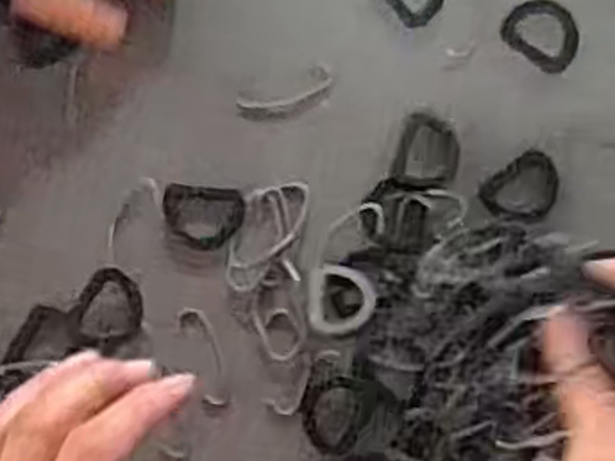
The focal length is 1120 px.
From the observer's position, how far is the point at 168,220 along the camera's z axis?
0.414m

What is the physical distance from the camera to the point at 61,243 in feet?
1.350

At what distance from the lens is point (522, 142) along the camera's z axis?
416 millimetres

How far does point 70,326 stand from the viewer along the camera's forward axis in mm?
406

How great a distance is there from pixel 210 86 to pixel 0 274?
0.336ft

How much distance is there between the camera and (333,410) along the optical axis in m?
0.407

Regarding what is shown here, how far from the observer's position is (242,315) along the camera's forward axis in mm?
410

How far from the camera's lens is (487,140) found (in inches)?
16.36

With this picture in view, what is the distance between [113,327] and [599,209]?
7.25 inches

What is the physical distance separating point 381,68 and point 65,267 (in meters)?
0.137

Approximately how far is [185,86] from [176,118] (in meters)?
0.013

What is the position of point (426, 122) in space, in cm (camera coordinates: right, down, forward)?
(4.4, -4.0, 41.5)

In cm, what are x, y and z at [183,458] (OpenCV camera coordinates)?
(-4.4, 8.2, 40.3)

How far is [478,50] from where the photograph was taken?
421mm

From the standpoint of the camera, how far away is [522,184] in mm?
415

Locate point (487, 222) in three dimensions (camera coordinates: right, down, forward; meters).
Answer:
(0.067, -0.003, 0.412)

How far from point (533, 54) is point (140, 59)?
0.483ft

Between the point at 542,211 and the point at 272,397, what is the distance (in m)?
0.121
